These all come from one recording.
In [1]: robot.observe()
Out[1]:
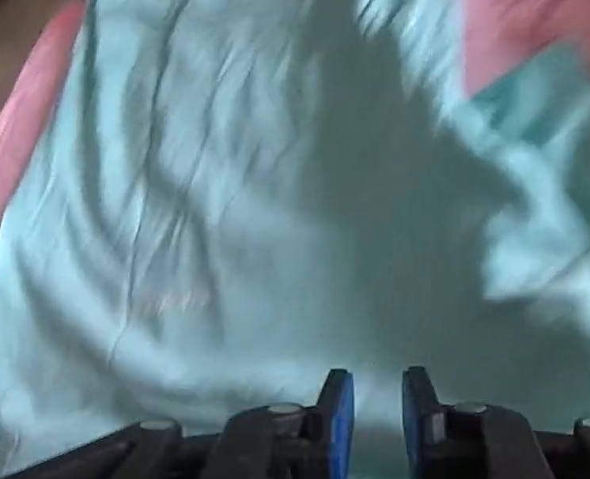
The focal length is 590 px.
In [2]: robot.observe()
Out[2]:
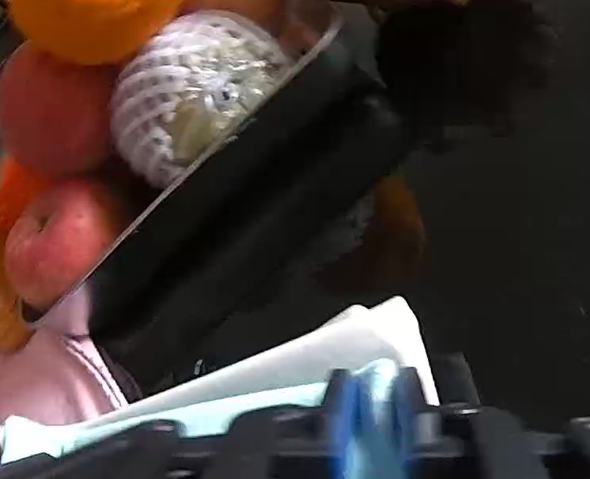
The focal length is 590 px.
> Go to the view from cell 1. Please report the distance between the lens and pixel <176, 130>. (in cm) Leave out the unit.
34.8
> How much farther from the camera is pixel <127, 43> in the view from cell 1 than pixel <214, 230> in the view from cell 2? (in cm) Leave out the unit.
15.6
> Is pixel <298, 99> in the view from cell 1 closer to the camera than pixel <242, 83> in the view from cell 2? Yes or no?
No
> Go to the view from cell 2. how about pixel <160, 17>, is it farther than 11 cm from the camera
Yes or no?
Yes
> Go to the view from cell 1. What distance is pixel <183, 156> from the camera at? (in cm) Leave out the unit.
33.2
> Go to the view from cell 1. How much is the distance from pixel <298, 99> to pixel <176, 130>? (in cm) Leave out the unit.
8.5
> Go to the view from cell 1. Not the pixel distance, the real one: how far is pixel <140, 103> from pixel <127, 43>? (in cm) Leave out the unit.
9.5
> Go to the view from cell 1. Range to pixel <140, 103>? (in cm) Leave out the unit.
39.0
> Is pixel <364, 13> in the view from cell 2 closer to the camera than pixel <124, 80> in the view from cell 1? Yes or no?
Yes
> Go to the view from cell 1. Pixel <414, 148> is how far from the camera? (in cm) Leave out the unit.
24.4
